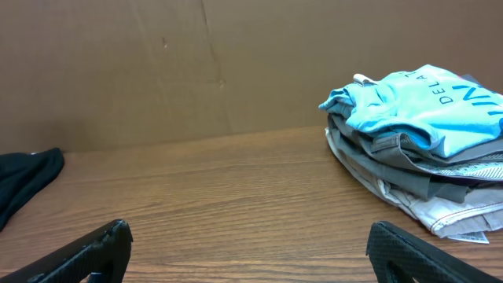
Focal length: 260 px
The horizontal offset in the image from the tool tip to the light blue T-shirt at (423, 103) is 24.4 cm to the right.
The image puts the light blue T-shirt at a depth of 35.7 cm.
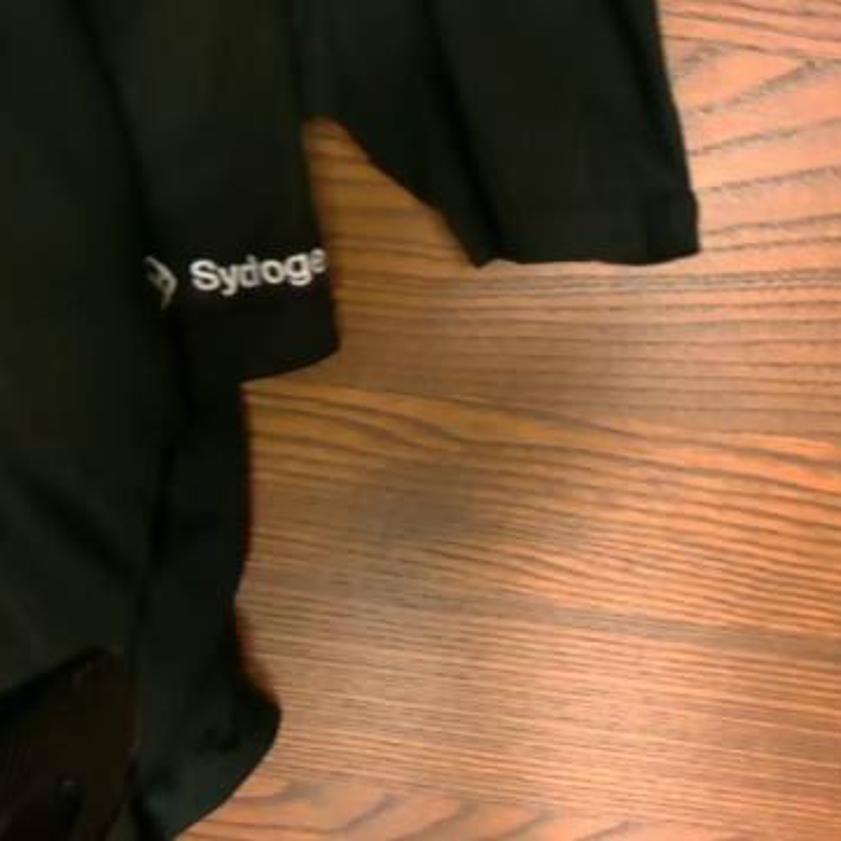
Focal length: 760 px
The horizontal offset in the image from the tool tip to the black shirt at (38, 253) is 12.9 cm to the left.
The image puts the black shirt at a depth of 21.1 cm.
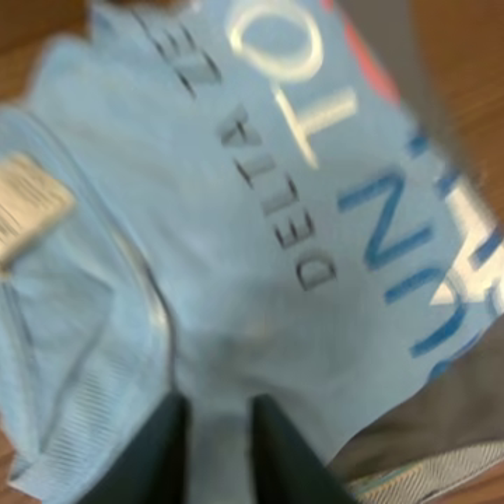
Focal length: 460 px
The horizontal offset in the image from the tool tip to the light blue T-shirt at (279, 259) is 2.3 cm to the right.
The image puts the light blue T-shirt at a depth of 17.1 cm.
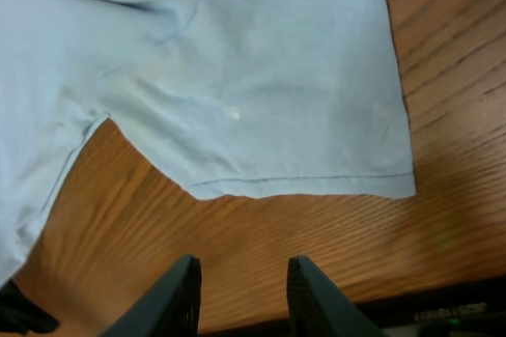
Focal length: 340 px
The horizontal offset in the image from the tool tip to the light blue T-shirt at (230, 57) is 0.8 cm to the left.
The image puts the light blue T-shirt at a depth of 19.7 cm.
